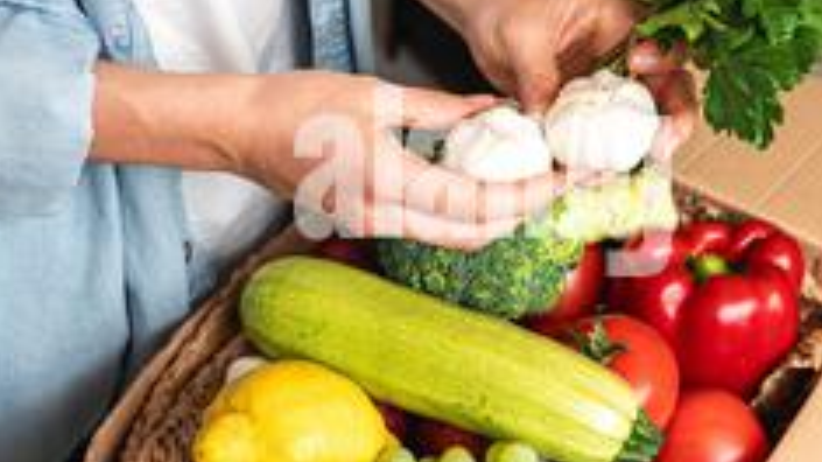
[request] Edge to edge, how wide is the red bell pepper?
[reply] 88 millimetres
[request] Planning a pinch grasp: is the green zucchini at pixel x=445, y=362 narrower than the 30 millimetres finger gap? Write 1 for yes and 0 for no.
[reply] 0
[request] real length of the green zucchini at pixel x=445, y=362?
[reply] 200 millimetres
